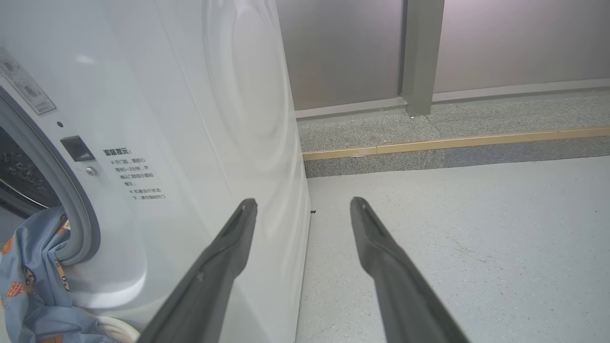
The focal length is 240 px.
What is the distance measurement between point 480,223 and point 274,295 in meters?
0.62

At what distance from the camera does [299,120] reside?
1122 millimetres

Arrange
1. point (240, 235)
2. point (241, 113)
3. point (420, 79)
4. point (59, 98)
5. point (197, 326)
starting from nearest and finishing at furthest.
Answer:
1. point (197, 326)
2. point (240, 235)
3. point (59, 98)
4. point (241, 113)
5. point (420, 79)

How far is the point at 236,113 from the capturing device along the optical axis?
0.27m

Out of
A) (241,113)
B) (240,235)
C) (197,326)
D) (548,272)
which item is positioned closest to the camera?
(197,326)

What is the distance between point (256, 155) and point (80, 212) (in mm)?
205

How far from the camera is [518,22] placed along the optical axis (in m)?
0.85

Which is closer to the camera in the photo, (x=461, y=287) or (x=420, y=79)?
(x=461, y=287)

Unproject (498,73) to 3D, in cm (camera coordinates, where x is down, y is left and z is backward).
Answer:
(-40.9, -82.6, -96.5)

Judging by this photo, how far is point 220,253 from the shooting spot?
0.08 metres

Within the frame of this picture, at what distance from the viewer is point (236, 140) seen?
26.6cm

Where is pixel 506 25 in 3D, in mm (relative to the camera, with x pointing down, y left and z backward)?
(-561, -783, -864)

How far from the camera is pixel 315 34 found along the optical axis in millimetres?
957

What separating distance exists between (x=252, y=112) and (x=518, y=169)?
95.6cm

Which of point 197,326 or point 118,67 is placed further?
point 118,67

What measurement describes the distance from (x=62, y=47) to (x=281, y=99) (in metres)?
0.37

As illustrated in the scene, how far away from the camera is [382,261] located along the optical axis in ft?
0.26

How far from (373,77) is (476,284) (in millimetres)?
855

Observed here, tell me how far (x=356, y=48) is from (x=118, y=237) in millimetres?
1024

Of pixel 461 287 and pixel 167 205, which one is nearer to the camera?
pixel 167 205

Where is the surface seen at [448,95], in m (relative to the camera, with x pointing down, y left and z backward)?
(-0.326, -0.633, -1.016)

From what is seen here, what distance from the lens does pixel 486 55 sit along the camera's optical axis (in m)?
0.93

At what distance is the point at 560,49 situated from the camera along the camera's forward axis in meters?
0.88
